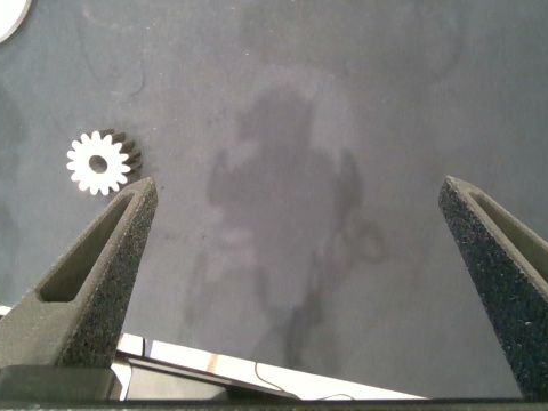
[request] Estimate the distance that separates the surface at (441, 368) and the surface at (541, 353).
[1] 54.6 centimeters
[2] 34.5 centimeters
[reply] 2
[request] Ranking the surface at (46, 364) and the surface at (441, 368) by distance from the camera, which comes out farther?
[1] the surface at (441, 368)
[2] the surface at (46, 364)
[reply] 1
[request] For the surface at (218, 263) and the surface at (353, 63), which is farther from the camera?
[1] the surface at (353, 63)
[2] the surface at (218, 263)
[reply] 2
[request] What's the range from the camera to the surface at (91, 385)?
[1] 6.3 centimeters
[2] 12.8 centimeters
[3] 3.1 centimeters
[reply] 1
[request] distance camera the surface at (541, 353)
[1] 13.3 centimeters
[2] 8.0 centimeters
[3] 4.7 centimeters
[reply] 2
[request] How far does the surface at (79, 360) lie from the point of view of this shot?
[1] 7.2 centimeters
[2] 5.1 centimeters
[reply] 1
